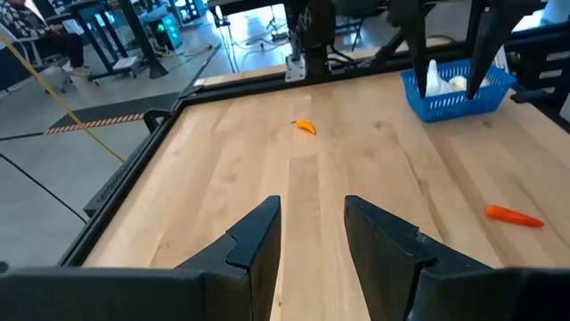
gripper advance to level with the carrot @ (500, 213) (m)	0.20
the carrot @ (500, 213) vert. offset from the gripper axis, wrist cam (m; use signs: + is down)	0.11
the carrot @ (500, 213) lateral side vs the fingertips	right
